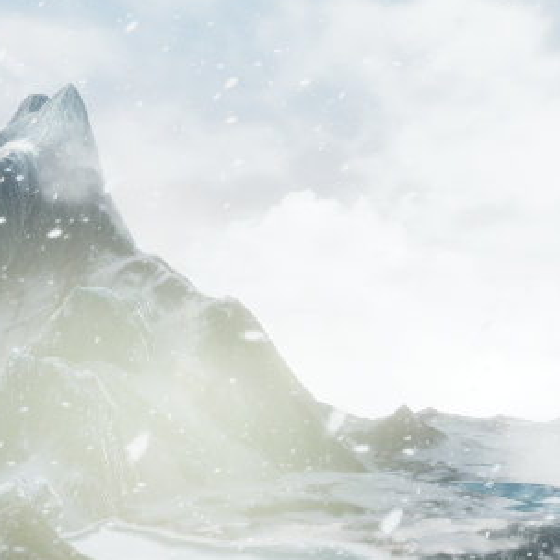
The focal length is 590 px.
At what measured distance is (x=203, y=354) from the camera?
111 ft

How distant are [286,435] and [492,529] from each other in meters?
17.1

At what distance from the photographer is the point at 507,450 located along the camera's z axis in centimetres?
4152

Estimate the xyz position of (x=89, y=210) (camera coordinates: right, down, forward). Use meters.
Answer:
(-15.29, -5.09, 48.55)

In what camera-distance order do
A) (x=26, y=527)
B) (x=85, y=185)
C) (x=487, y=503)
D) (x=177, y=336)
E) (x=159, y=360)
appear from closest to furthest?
(x=26, y=527), (x=487, y=503), (x=159, y=360), (x=177, y=336), (x=85, y=185)

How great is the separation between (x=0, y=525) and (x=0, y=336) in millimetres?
25478

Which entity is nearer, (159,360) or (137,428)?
(137,428)

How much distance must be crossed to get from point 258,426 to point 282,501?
36.1 feet

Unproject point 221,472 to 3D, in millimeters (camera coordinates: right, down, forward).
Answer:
(-2644, 8827, 25621)

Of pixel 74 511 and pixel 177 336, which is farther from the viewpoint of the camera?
pixel 177 336

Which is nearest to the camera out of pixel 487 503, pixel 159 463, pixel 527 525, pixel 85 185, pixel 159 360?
pixel 527 525

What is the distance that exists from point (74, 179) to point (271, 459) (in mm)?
32600

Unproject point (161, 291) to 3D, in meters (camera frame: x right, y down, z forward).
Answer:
(-8.10, 1.11, 40.37)

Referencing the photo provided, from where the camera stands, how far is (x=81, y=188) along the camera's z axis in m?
50.4

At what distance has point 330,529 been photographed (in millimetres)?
17397

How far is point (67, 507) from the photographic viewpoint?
1839 cm

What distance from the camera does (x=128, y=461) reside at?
22.9 metres

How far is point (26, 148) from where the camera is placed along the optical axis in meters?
54.2

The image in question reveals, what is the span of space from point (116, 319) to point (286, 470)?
1231 centimetres

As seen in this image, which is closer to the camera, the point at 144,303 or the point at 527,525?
the point at 527,525

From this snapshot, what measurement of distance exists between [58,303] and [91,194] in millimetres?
13716

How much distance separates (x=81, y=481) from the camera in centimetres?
1982

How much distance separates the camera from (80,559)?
1311cm
